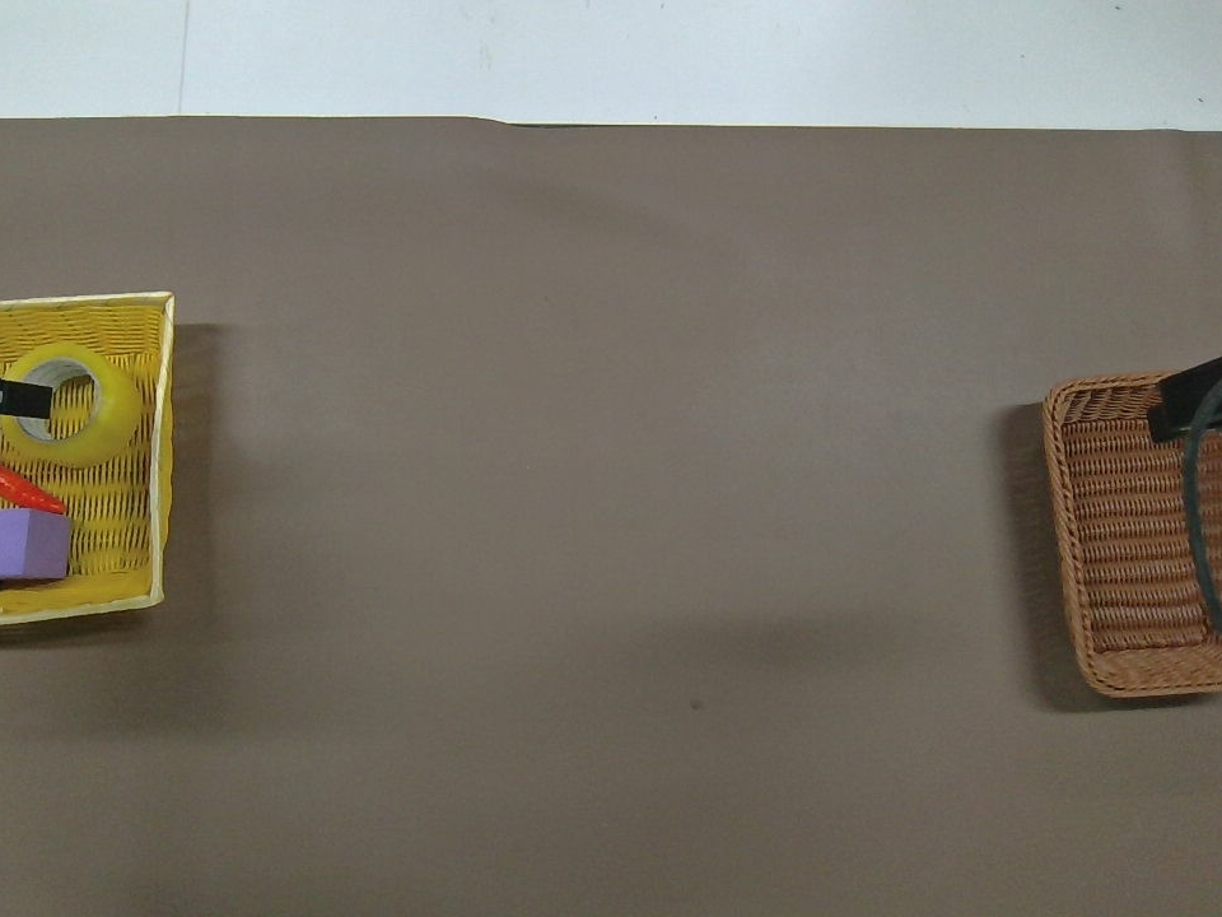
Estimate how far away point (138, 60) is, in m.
0.939
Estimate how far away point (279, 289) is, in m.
0.901
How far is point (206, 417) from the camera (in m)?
0.882
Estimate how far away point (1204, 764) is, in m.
0.846
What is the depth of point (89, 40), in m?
0.945
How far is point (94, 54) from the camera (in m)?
0.941
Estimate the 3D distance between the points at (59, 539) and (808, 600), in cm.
72.0
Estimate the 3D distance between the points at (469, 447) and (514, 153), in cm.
31.5
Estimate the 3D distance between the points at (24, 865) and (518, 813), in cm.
46.3
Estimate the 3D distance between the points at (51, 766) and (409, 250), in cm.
60.8
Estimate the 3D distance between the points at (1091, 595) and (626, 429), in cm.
46.7
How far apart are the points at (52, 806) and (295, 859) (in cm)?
23.3
